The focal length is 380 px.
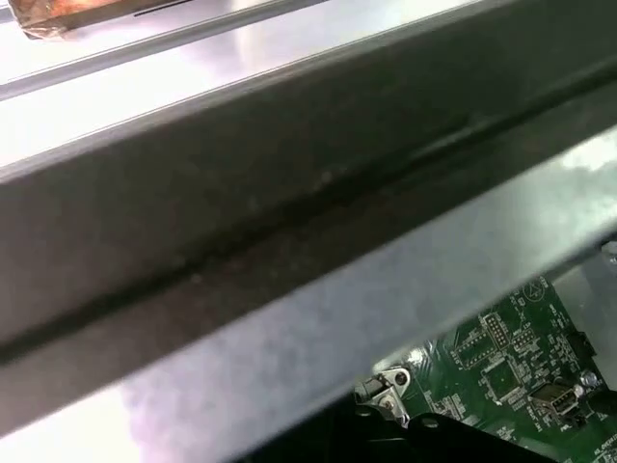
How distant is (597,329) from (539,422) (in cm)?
7.1

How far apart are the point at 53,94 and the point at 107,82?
2.6 cm

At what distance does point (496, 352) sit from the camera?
185mm

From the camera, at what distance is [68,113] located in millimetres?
188

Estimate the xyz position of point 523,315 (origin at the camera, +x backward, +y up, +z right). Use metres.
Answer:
(-0.191, -0.040, 0.109)

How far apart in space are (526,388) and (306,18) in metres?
0.232

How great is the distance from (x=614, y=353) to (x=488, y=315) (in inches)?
3.55

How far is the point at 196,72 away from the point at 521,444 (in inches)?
9.77

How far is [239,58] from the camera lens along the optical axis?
0.690 feet

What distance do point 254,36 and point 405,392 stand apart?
203mm

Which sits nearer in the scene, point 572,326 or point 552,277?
point 572,326

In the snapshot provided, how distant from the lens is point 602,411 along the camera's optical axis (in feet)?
0.616

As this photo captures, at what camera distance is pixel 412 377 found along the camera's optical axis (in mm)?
175

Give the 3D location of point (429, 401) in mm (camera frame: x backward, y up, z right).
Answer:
(-175, -76, 56)

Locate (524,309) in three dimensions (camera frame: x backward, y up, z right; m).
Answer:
(-0.192, -0.037, 0.110)

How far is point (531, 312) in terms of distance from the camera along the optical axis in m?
0.193

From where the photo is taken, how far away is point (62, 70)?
19.2 cm

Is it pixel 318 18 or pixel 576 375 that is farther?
pixel 318 18

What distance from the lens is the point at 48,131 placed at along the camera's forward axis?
185 millimetres

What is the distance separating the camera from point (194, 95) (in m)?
0.202

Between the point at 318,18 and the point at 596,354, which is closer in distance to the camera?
the point at 596,354
